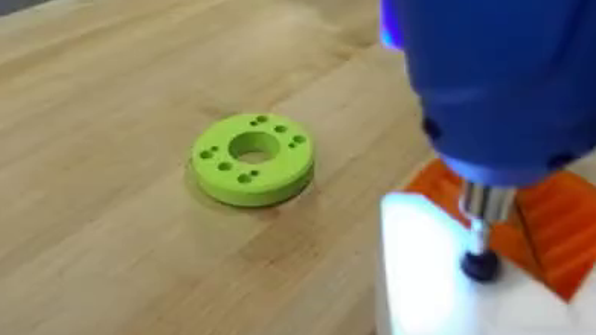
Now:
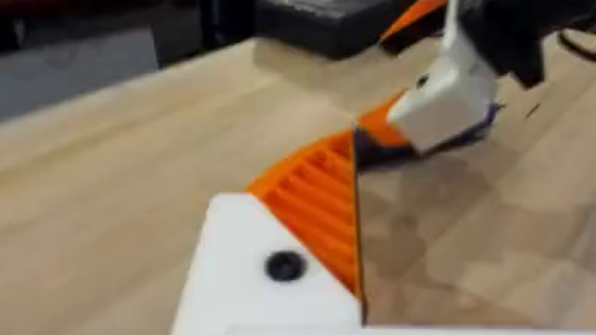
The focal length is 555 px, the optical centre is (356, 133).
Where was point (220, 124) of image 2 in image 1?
[194, 35]
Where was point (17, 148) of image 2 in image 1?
out of view
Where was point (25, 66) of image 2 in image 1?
out of view
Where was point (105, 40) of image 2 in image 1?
out of view
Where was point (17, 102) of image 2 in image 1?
out of view
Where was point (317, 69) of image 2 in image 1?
out of view
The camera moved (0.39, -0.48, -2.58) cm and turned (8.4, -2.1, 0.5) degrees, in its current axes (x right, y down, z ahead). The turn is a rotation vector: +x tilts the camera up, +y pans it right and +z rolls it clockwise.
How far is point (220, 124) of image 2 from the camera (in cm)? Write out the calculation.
Match in image 1: (194, 35)
Lens distortion: small
Without the rotation = (194, 35) rotated by (-8.4, 2.1, -0.5) degrees = (218, 119)
Disparity in y = 119 - 124 = -5 px, too small to triangulate
Estimated depth ≈ 61.3 cm
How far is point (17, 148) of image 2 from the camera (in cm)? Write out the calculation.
Match in image 1: out of view, so can't triangulate
Estimated depth ≈ 55.1 cm
